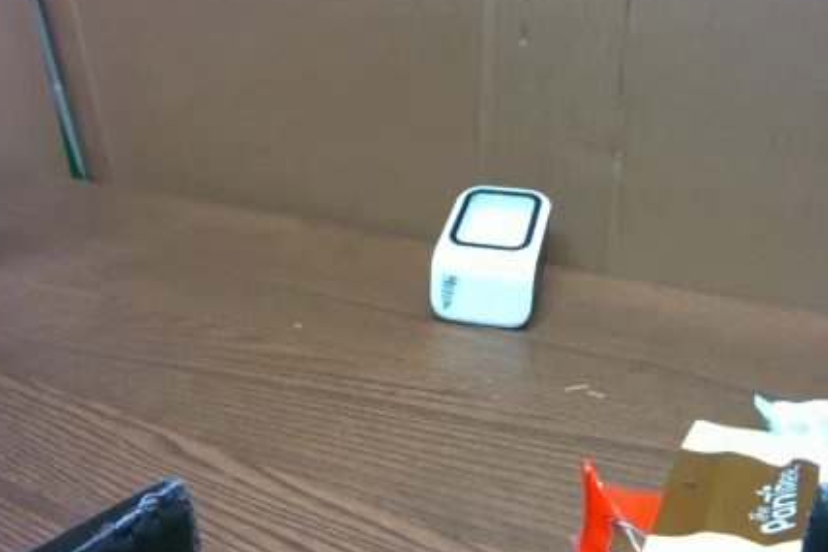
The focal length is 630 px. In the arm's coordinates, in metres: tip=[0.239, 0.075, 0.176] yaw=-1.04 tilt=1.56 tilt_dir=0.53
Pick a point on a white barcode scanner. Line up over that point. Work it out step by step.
White barcode scanner: pixel (488, 250)
Going straight down, the gripper lands: below the image
Error right in the image ≈ -0.006 m
Error up in the image ≈ 0.424 m
Image right, in the arm's axes = (cos(yaw), sin(yaw)) = (cos(-1.04), sin(-1.04)) = (0.506, -0.862)
Image up, in the arm's axes = (-sin(yaw), cos(yaw)) = (0.862, 0.506)
Move = error right · image right + error up · image up = -0.006 · (0.506, -0.862) + 0.424 · (0.862, 0.506) = (0.362, 0.220) m
Target = tip + move = (0.239, 0.075) + (0.362, 0.220) = (0.601, 0.295) m
Length of the move = √(0.362² + 0.220²) = 0.424 m
Already lined up (within 0.02 m)? 0.424 ≥ 0.02, so no
